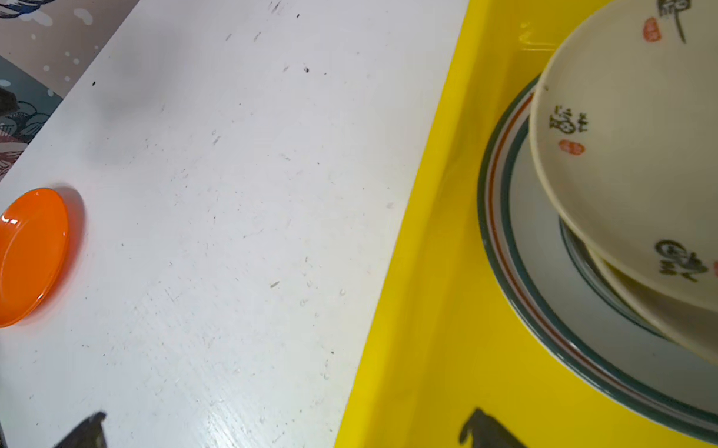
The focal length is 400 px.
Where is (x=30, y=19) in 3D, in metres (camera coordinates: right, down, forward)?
(-0.446, -0.262, 0.462)

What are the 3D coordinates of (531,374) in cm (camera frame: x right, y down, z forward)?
(9.5, 8.0, 25.0)

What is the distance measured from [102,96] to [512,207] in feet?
1.608

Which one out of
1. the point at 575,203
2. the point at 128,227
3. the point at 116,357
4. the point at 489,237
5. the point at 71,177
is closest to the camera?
the point at 575,203

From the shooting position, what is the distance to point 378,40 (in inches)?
14.07

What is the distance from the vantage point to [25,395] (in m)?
0.345

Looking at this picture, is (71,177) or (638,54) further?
(71,177)

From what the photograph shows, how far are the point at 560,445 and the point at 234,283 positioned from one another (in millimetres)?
234

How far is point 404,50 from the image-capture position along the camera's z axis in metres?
0.347

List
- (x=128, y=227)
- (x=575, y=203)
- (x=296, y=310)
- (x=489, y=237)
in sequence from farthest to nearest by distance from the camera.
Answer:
1. (x=128, y=227)
2. (x=296, y=310)
3. (x=489, y=237)
4. (x=575, y=203)

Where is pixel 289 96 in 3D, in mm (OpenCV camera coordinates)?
(-67, -114, 367)

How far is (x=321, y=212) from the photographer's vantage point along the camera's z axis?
32.0cm

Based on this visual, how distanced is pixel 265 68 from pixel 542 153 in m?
0.280

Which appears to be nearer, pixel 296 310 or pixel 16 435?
pixel 296 310

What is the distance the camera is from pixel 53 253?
1.281 ft

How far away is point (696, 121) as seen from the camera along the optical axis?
0.212 metres

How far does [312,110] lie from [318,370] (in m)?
0.205

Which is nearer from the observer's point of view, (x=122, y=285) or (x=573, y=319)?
(x=573, y=319)

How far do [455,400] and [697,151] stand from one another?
0.550ft

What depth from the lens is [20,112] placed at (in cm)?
50.4

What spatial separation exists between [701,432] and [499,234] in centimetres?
10.3

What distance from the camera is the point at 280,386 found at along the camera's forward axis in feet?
0.935

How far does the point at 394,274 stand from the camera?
0.617 feet
